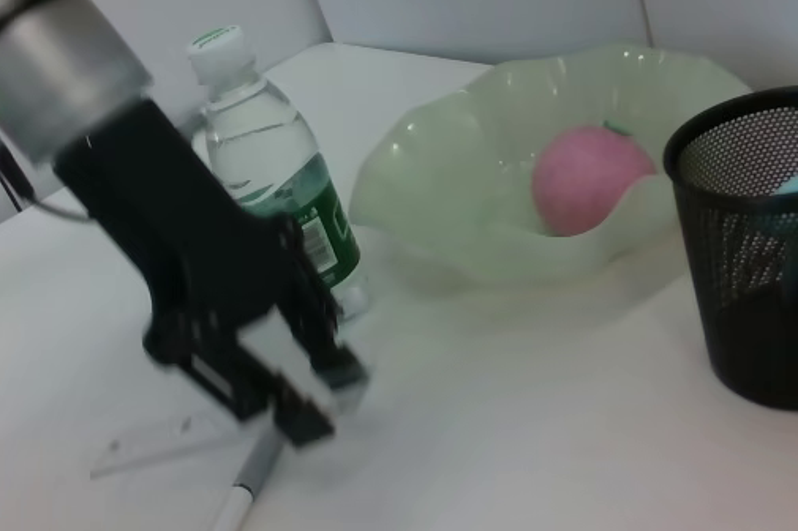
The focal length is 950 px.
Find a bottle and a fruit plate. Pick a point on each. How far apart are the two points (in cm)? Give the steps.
Bottle: pixel (266, 157), depth ≈ 50.2 cm
Fruit plate: pixel (444, 184), depth ≈ 60.4 cm
Offset in the image plane ≈ 10.9 cm
Depth offset = 60.4 - 50.2 = 10.2 cm
Distance = √(offset in the image plane² + depth offset²) = √(10.9² + 10.2²) = 14.9 cm
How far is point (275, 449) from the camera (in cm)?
47.5
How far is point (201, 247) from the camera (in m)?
0.361
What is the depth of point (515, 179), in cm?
60.4
